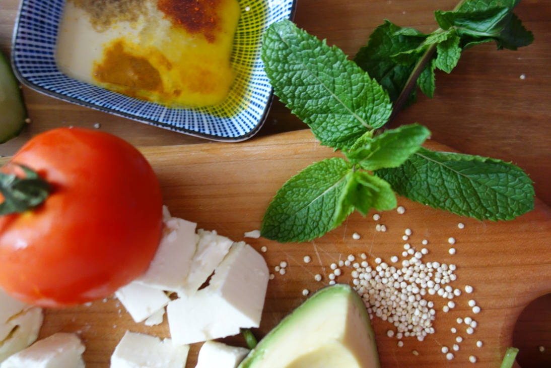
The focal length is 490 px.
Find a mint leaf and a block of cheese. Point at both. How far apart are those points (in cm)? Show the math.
Mint leaf: pixel (464, 185), depth ≈ 15.8 cm
Block of cheese: pixel (222, 300), depth ≈ 15.6 cm
Offset across the image ≈ 8.5 cm
Depth offset = 15.8 - 15.6 = 0.2 cm
Straight-line distance = √(offset across the image² + depth offset²) = √(8.5² + 0.2²) = 8.5 cm
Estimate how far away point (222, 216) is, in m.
0.171
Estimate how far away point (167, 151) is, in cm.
17.0
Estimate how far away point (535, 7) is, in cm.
17.6
